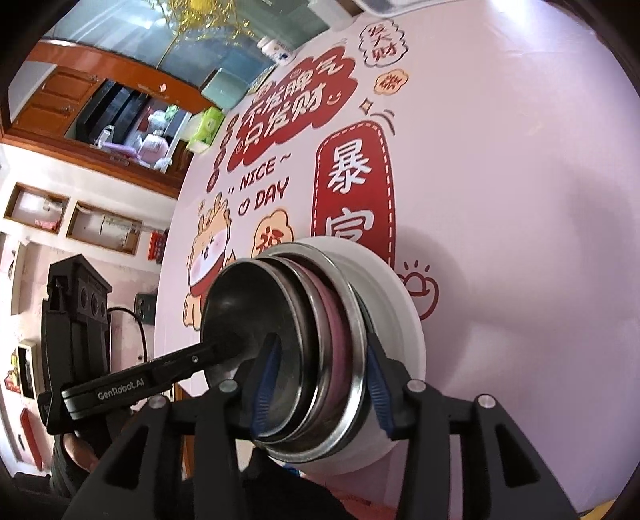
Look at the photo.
what is distance of the spot at pixel (125,275) to the camera
[A] 55.1 in [B] 26.2 in
=> [A]
Between the spot at pixel (177,310) and the spot at pixel (141,142), which is nearer the lens?
[A] the spot at pixel (177,310) [B] the spot at pixel (141,142)
=> [A]
How much distance separates the camera from the spot at pixel (140,220)?
[A] 57.3 in [B] 12.5 in [C] 26.7 in
=> [A]
Let me know the depth of the spot at pixel (212,148).
[A] 13.3 in [B] 23.5 in [C] 7.5 in
=> [B]
Tell me the distance between the camera and the spot at pixel (354,387).
[A] 2.0 in [B] 9.4 in [C] 20.3 in [D] 4.3 in
=> [D]
Determine whether the spot at pixel (483,363) is located at a distance greater than 2 in from the camera.
[A] Yes [B] No
=> [A]
